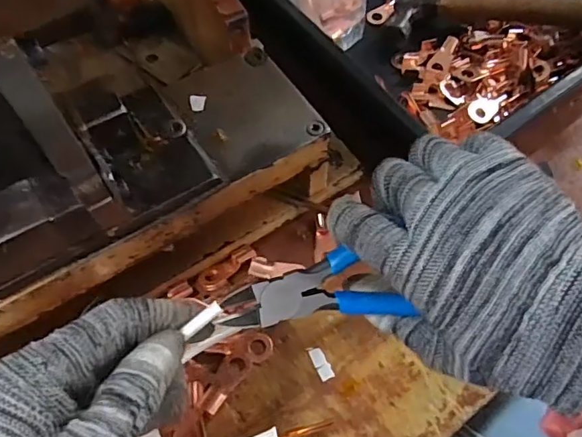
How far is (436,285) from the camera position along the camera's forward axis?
0.654 ft

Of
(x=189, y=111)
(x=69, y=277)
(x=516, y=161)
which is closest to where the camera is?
(x=516, y=161)

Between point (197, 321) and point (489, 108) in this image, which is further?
point (489, 108)

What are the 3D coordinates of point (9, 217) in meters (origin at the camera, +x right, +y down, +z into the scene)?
(-0.128, -0.001, 0.246)

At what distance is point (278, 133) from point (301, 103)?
27 mm

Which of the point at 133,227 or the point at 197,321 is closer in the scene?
the point at 197,321

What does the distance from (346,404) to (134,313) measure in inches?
6.40

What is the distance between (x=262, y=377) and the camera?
333 mm

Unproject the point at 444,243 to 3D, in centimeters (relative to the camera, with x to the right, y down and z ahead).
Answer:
(6.1, 1.0, 20.4)

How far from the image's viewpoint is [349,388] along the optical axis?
328 mm

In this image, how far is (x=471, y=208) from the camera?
0.21 meters

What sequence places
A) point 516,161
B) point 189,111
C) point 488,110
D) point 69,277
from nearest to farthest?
1. point 516,161
2. point 69,277
3. point 189,111
4. point 488,110

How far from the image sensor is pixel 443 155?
0.22 metres

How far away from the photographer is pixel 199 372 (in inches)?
13.02

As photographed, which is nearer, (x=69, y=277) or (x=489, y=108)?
(x=69, y=277)

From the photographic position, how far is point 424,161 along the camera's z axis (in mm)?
224

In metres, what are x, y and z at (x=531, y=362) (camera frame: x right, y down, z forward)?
(0.094, 0.056, 0.199)

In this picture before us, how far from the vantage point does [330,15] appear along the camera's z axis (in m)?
0.46

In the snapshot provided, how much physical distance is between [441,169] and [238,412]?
201mm

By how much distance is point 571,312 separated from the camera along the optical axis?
196 mm

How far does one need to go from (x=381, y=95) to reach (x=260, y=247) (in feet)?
0.45

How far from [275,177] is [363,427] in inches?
6.38

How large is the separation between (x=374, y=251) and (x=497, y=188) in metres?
0.06
